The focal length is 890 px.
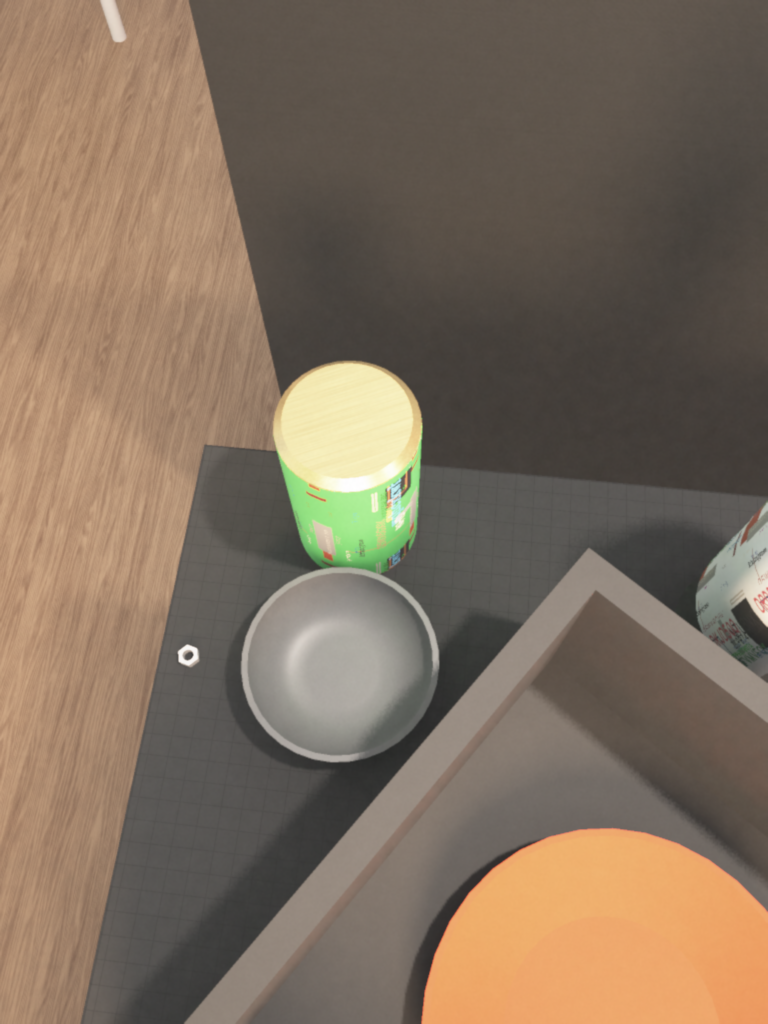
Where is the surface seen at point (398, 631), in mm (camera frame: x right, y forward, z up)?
(8, 469, -63)

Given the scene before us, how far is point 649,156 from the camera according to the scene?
1.684 ft

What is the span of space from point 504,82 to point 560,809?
14.94 inches

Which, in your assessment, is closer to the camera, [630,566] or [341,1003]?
[341,1003]

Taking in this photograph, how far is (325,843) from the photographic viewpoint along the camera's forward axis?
1.434 ft

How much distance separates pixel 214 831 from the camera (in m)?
0.44

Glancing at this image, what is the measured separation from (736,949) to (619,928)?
5.1 cm

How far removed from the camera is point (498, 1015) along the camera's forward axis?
39.8cm

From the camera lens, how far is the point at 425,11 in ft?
1.46

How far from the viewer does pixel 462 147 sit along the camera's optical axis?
522 mm

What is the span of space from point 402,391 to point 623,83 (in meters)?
0.22

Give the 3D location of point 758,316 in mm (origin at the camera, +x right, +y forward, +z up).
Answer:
(267, 634, 139)

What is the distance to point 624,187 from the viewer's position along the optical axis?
53.7 cm

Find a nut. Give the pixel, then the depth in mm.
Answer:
(192, 660), 469 mm

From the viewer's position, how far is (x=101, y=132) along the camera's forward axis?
5.624ft

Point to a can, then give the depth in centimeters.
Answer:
(351, 464), 38.3 centimeters

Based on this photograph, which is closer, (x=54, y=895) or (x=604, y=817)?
(x=604, y=817)

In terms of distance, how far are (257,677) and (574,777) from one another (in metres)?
0.17
